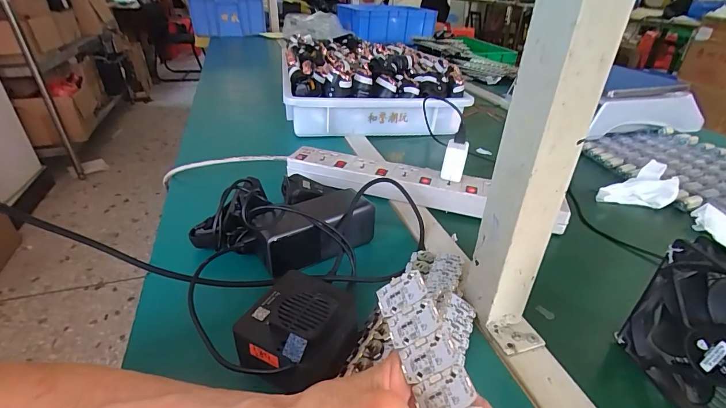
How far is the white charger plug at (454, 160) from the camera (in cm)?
50.3
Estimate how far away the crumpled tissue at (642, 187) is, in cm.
53.8
